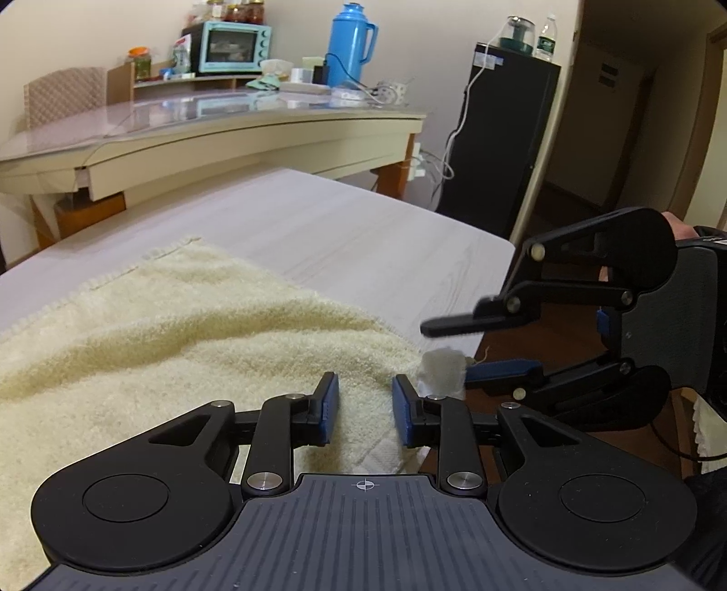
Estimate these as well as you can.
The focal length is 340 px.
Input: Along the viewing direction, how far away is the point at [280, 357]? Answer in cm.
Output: 16.9 cm from the camera.
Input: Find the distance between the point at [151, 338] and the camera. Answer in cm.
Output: That's 16.0 cm.
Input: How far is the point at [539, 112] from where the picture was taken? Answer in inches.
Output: It's roughly 32.9 in from the lens.
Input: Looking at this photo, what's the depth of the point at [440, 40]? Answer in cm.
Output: 108.4 cm.
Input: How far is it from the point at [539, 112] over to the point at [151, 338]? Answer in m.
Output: Looks like 1.120 m.
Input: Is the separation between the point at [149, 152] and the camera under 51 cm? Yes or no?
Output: Yes
